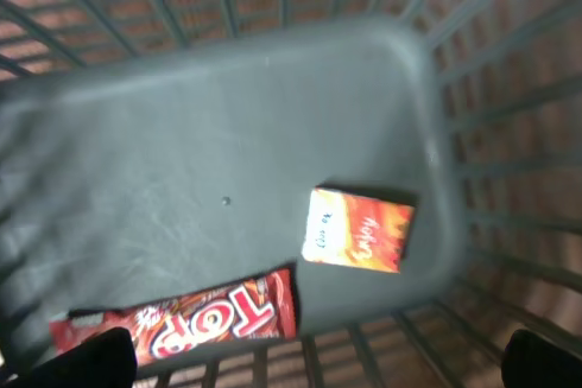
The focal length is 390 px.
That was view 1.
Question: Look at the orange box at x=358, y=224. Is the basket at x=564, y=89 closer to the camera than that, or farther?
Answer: Closer.

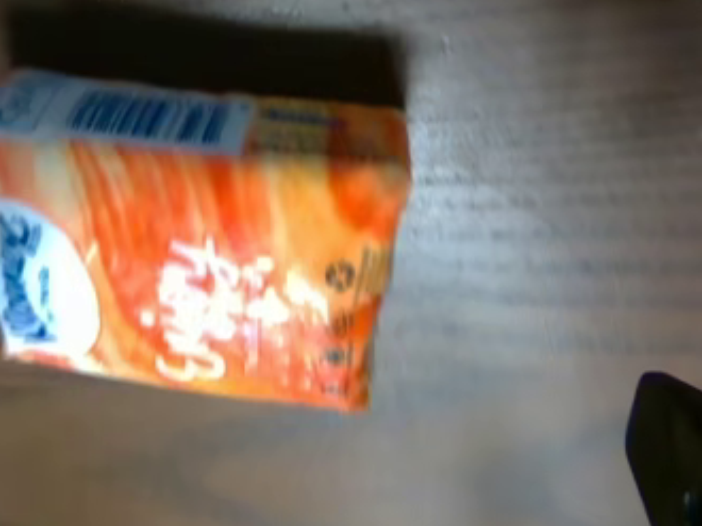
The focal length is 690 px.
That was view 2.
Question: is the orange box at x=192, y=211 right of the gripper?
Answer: No.

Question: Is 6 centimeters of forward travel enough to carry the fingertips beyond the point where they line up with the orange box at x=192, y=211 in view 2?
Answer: Yes.

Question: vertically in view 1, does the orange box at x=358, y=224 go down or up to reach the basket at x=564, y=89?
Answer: Up.

